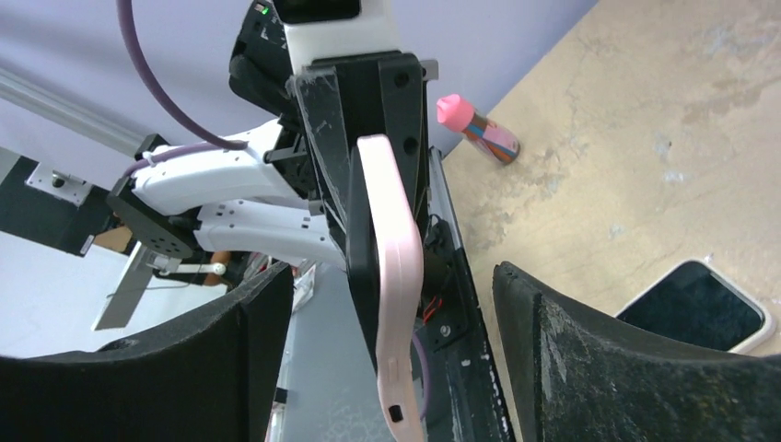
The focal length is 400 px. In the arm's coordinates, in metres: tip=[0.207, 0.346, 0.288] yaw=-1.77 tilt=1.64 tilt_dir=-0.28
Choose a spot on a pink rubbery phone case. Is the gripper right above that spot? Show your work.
Pink rubbery phone case: at (400, 248)
Spot straight below the gripper: (712, 424)
Gap right in the picture ~ 0.023 m (measured in the arm's xy plane; from this camera angle, the point appears left of the landing spot)
Gap up in the picture ~ -0.015 m (measured in the arm's xy plane; from this camera angle, the point appears above the landing spot)
Picture right, in the arm's axes = (cos(yaw), sin(yaw)) = (cos(-1.77), sin(-1.77)) = (-0.198, -0.980)
Picture up, in the arm's axes = (-sin(yaw), cos(yaw)) = (0.980, -0.198)
Move = gap right * picture right + gap up * picture up = 0.023 * (-0.198, -0.980) + (-0.015) * (0.980, -0.198) = (-0.019, -0.020) m
New position = tip + move = (0.207, 0.346) + (-0.019, -0.020) = (0.188, 0.326) m
Distance to move = sqrt((-0.019)**2 + (-0.020)**2) = 0.028 m
Lined up (within 0.02 m)? 0.028 >= 0.02, so no
